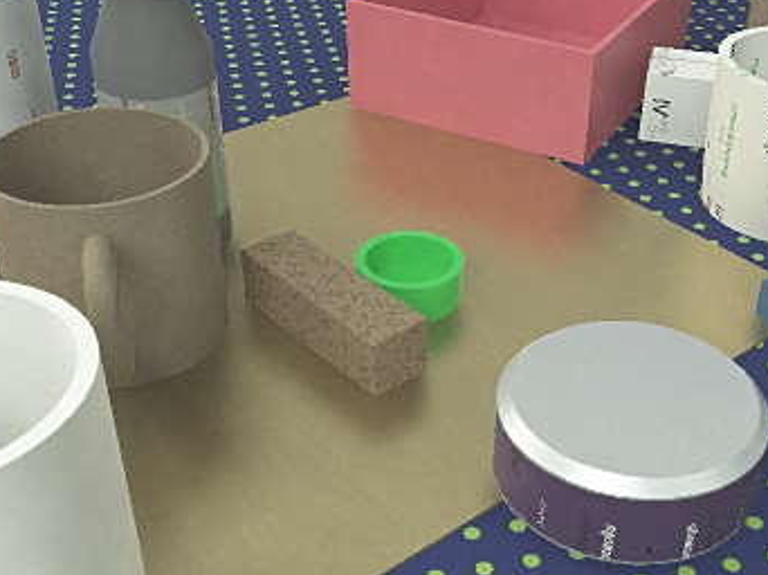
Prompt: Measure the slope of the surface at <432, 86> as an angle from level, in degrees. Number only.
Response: 90

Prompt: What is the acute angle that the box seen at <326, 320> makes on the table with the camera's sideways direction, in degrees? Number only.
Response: 50

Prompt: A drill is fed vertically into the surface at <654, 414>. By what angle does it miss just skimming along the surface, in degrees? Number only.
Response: 90

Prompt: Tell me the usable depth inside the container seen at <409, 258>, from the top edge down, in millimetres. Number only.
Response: 13

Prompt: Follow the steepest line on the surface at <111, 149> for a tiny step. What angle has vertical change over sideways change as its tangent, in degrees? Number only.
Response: 90

